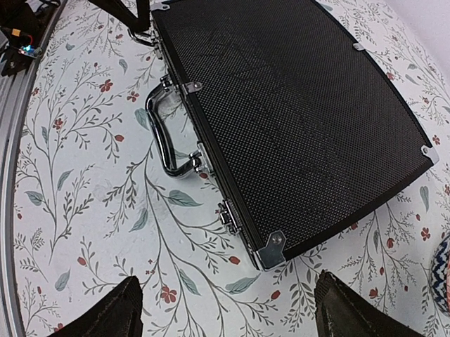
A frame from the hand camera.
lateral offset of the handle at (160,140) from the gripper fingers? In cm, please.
left 6.4 centimetres
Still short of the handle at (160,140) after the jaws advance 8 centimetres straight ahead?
yes
